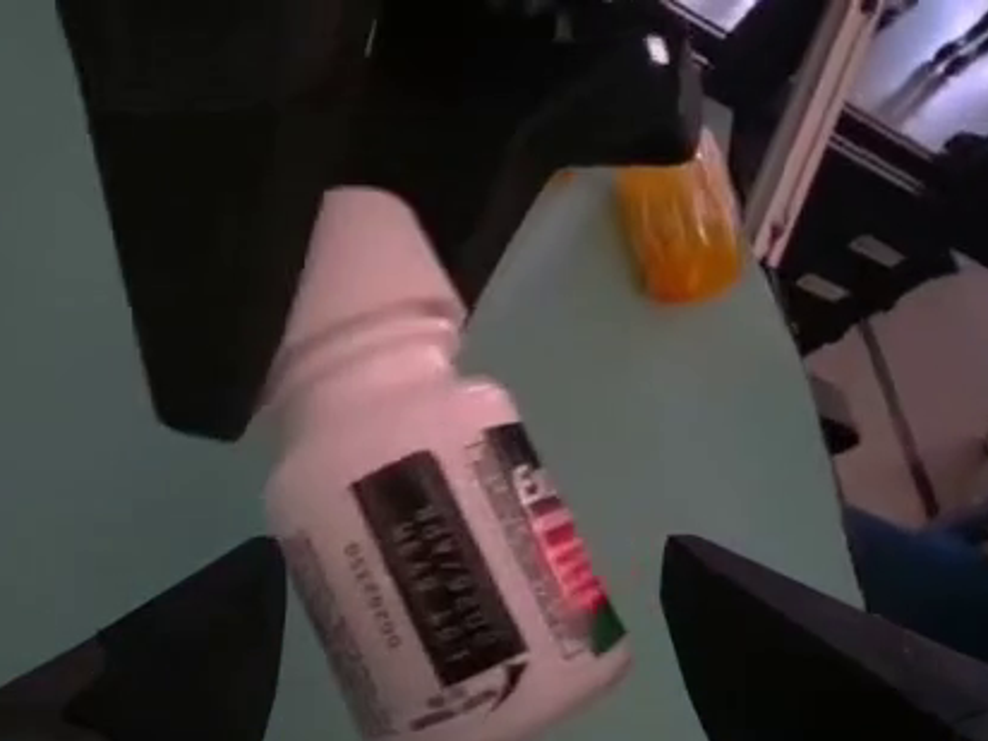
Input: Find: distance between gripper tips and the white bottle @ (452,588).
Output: 2.1 cm
